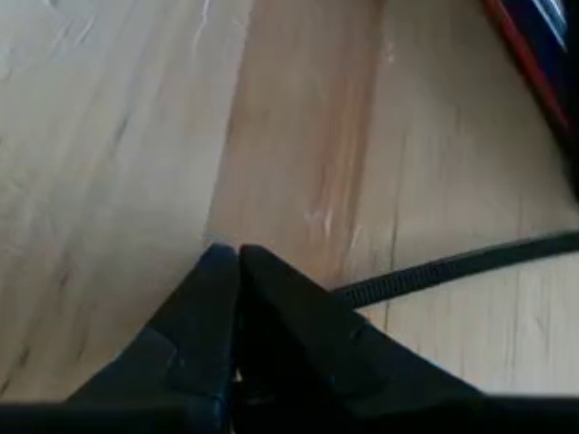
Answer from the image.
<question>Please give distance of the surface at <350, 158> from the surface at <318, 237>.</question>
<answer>1.7 cm</answer>
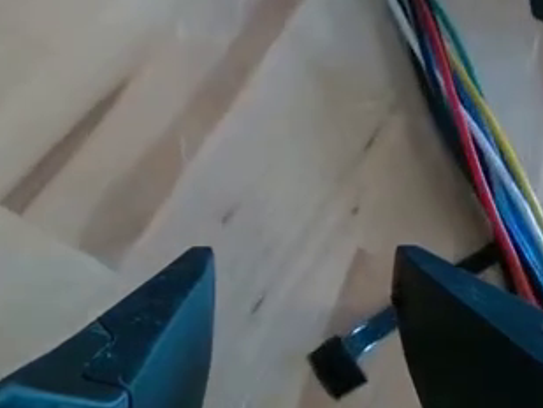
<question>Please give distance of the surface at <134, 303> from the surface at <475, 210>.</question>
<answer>10.6 cm</answer>
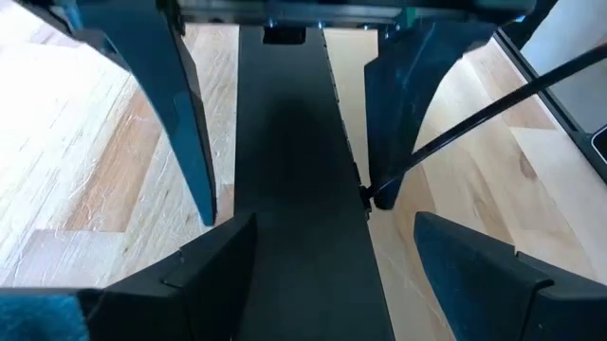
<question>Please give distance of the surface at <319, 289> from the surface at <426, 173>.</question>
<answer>14.3 cm</answer>
